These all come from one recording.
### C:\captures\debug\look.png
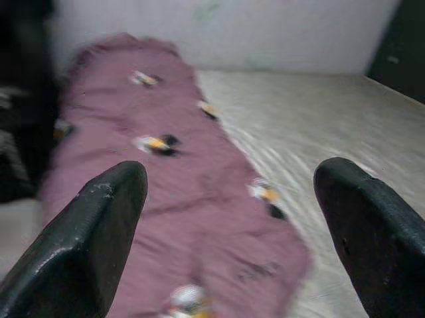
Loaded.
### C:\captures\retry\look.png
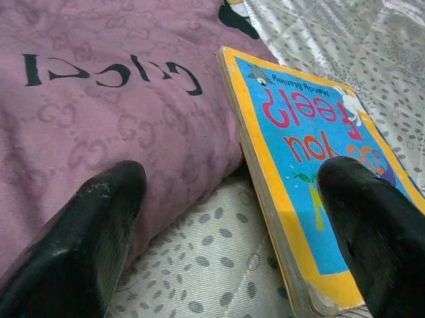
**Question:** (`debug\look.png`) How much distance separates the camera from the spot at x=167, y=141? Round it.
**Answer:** The spot at x=167, y=141 sits 79 centimeters from the camera.

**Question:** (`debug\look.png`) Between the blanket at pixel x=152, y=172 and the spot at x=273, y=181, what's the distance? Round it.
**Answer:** The blanket at pixel x=152, y=172 and the spot at x=273, y=181 sit about 32 centimeters from each other.

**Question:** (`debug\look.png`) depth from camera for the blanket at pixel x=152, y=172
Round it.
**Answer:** Measured from the camera, the blanket at pixel x=152, y=172 is 67 centimeters away.

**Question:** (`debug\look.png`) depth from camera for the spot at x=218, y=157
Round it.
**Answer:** Seen from the camera, the spot at x=218, y=157 lies at a depth of 75 centimeters.

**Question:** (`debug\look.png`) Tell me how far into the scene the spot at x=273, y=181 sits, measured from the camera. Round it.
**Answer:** From the lens, the spot at x=273, y=181 is about 74 centimeters away.

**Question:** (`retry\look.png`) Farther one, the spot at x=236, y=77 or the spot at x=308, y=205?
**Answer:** As for the spot at x=236, y=77 and the spot at x=308, y=205, the farther away is the spot at x=236, y=77.

